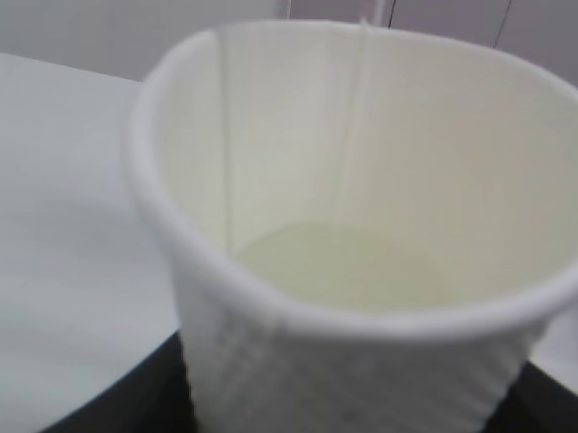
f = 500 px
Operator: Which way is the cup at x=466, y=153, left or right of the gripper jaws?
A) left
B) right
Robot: B
